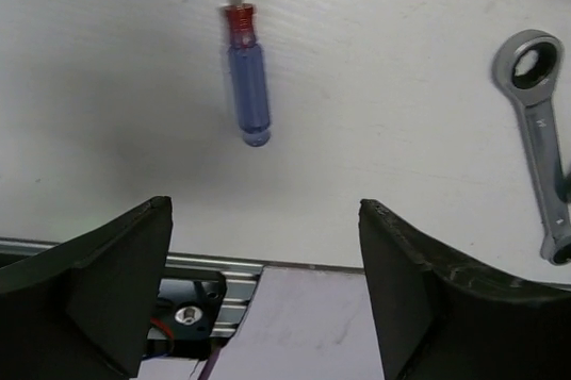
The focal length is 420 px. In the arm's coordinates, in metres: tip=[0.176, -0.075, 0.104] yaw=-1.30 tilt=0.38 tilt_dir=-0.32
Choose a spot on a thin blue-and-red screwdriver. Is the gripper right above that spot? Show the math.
Thin blue-and-red screwdriver: at (247, 93)
Going straight down, the gripper lands at: (234, 105)
Error right in the image ≈ 0.007 m
Error up in the image ≈ 0.007 m
Image right, in the arm's axes = (cos(yaw), sin(yaw)) = (cos(-1.30), sin(-1.30)) = (0.267, -0.964)
Image up, in the arm's axes = (-sin(yaw), cos(yaw)) = (0.964, 0.267)
Move = error right × image right + error up × image up = 0.007 × (0.267, -0.964) + 0.007 × (0.964, 0.267) = (0.009, -0.005) m
Goal = tip + move = (0.176, -0.075) + (0.009, -0.005) = (0.185, -0.080) m
Length of the move = √(0.009² + (-0.005)²) = 0.010 m
Lined up (within 0.02 m)? 0.010 < 0.02, so yes
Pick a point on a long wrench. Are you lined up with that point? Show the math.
Long wrench: at (542, 141)
Going straight down, the gripper lands at: (234, 105)
Error right in the image ≈ 0.208 m
Error up in the image ≈ -0.048 m
Image right, in the arm's axes = (cos(yaw), sin(yaw)) = (cos(-1.30), sin(-1.30)) = (0.267, -0.964)
Image up, in the arm's axes = (-sin(yaw), cos(yaw)) = (0.964, 0.267)
Move = error right × image right + error up × image up = 0.208 × (0.267, -0.964) + (-0.048) × (0.964, 0.267) = (0.009, -0.213) m
Goal = tip + move = (0.176, -0.075) + (0.009, -0.213) = (0.185, -0.288) m
Length of the move = √(0.009² + (-0.213)²) = 0.213 m
Lined up (within 0.02 m)? 0.213 ≥ 0.02, so no
